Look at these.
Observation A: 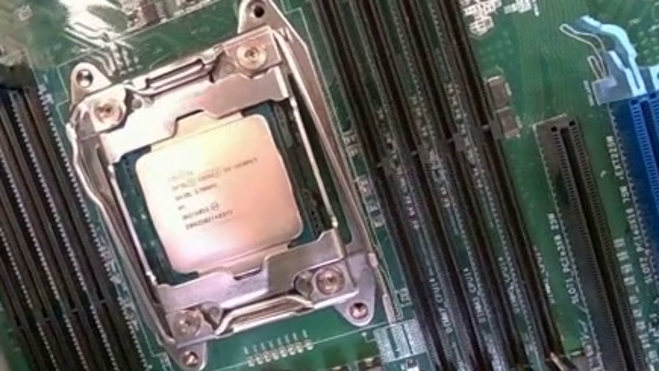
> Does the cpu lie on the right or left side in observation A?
left
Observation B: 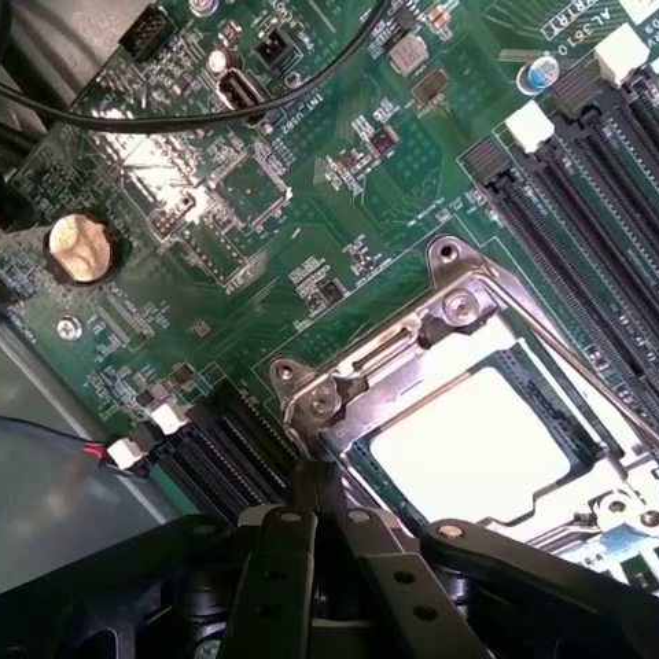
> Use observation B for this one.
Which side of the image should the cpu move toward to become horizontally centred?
left
